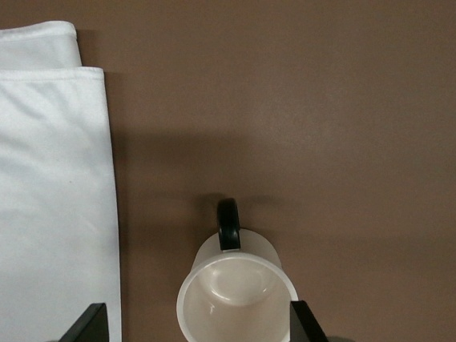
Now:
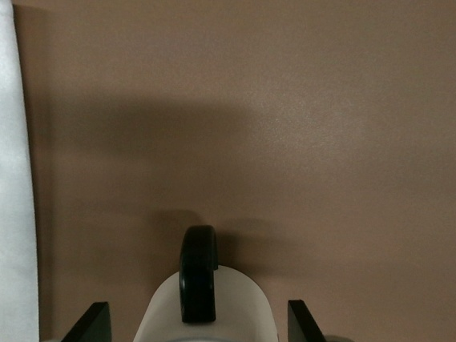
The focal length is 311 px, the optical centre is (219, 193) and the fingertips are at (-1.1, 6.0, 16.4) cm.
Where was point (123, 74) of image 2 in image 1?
[170, 112]
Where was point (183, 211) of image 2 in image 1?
[214, 193]
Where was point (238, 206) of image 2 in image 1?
[251, 188]
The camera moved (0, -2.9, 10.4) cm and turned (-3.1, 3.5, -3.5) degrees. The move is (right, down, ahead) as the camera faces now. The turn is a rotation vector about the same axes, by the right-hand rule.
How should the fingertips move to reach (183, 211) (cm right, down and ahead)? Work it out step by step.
Match in image 1: (214, 193)
Lens distortion: small
With the camera's turn undone = (214, 193) rotated by (3.1, -3.5, 3.5) degrees = (195, 175)
Disparity in y = 175 - 211 = -36 px
Pixels from centre = 175 - 193 = -18 px
Depth = (focal length * move down - pixels from centre * move ahead) / disparity = (311 * (-2.9) - (-18) * 10.4) / (-36) = (-901.9 - (-187.2)) / (-36) = -714.7 / (-36) = 19.9 cm
Right of the camera = (x - centre x) * depth / focal length = (183 - 219) * 19.9 / 311 = -2.3 cm
Down from the camera = (y - centre y) * depth / focal length = (211 - 193) * 19.9 / 311 = 1.2 cm
Offset = (right, down, depth) - fingertips = (-2.3, 1.2, 19.9) - (-1.1, 6.0, 16.4) = (-1.2, -4.8, 3.5) cm
Between the fingers? no
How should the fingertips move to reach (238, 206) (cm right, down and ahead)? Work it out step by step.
Match in image 1: (251, 188)
Lens distortion: small
With the camera's turn undone = (251, 188) rotated by (3.1, -3.5, 3.5) degrees = (233, 173)
Disparity in y = 173 - 206 = -33 px
Pixels from centre = 173 - 193 = -20 px
Depth = (focal length * move down - pixels from centre * move ahead) / disparity = (311 * (-2.9) - (-20) * 10.4) / (-33) = (-901.9 - (-208)) / (-33) = -693.9 / (-33) = 21.0 cm
Right of the camera = (x - centre x) * depth / focal length = (238 - 219) * 21.0 / 311 = 1.3 cm
Down from the camera = (y - centre y) * depth / focal length = (206 - 193) * 21.0 / 311 = 0.9 cm
Offset = (right, down, depth) - fingertips = (1.3, 0.9, 21.0) - (-1.1, 6.0, 16.4) = (2.4, -5.1, 4.6) cm
Between the fingers? no
